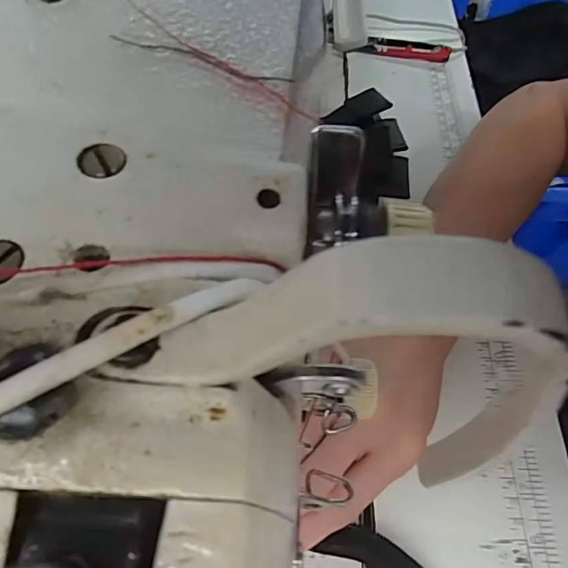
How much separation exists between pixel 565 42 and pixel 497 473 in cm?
79.8

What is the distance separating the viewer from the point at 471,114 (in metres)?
0.410

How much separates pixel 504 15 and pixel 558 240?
1.683ft

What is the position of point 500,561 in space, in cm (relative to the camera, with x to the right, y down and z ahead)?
(11.0, 14.0, 24.9)

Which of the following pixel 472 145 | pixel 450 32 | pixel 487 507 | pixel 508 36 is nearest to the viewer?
pixel 487 507

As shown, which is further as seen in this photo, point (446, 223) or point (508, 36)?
point (508, 36)

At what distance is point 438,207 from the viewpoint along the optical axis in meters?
0.307

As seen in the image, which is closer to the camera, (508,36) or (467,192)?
(467,192)

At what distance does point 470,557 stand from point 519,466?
0.183 ft

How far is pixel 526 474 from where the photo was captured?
0.883 ft

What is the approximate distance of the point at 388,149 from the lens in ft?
1.109

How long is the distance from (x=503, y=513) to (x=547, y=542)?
2.4 cm

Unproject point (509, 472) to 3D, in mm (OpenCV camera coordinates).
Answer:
(124, 103, 269)

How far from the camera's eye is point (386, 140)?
0.339 meters

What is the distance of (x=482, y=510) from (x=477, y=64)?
0.726m

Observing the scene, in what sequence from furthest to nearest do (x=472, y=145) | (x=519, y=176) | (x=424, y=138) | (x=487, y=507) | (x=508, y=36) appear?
(x=508, y=36) > (x=424, y=138) > (x=472, y=145) > (x=519, y=176) > (x=487, y=507)

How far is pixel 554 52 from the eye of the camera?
2.584 ft

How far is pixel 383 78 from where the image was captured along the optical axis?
42.4cm

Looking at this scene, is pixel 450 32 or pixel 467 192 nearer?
pixel 467 192

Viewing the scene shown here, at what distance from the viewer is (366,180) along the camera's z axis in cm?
32.4

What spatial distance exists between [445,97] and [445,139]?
0.178 feet

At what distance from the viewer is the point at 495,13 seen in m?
0.802

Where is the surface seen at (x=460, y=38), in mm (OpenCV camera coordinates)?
(171, -239, 463)
